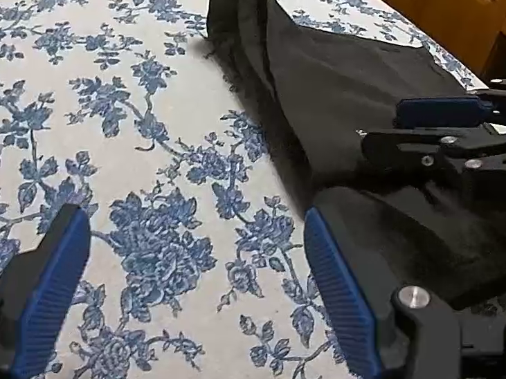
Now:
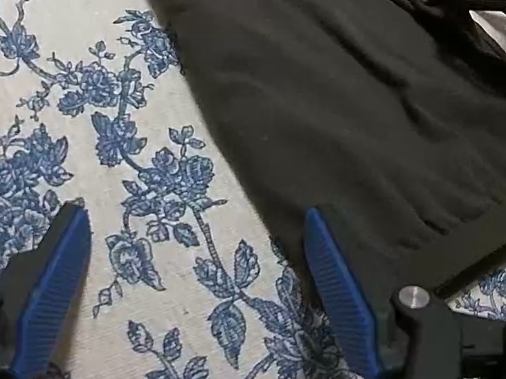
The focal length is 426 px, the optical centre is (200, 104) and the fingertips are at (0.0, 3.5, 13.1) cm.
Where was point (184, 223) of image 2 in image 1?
[275, 257]
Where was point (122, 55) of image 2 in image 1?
[229, 144]
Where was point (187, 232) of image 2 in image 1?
[277, 262]
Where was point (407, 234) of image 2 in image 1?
[423, 261]
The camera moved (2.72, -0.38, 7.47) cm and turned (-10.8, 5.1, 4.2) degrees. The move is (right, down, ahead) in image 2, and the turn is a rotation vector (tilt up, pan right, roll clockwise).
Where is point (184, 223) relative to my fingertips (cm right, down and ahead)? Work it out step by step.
Match in image 1: (275, 257)
Lens distortion: too large to triangulate
Depth by eye ~ 13.0 cm
Right of the camera = (x - centre x) * depth / focal length = (184 - 200) * 13.0 / 426 = -0.5 cm
Down from the camera = (y - centre y) * depth / focal length = (223 - 104) * 13.0 / 426 = 3.6 cm
Offset = (right, down, depth) - fingertips = (-0.5, 3.6, 13.0) - (0.0, 3.5, 13.1) = (-0.5, 0.1, -0.1) cm
Between the fingers? yes
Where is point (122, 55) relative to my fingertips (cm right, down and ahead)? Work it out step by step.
Match in image 1: (229, 144)
Lens distortion: small
Corrected for the turn = (229, 144) rotated by (10.8, -5.1, -4.2) degrees = (191, 63)
Shift in x = 191 - 122 = 69 px
Pixels from centre = 191 - 200 = -9 px
Depth = (focal length * move right - pixels from centre * move ahead) / shift = (426 * 2.72 - (-9) * 7.47) / 69 = (1158.72 - (-67.23)) / 69 = 1225.95 / 69 = 17.8 cm
Right of the camera = (x - centre x) * depth / focal length = (122 - 200) * 17.8 / 426 = -3.3 cm
Down from the camera = (y - centre y) * depth / focal length = (55 - 104) * 17.8 / 426 = -2.0 cm
Offset = (right, down, depth) - fingertips = (-3.3, -2.0, 17.8) - (0.0, 3.5, 13.1) = (-3.3, -5.5, 4.7) cm
Between the fingers? no
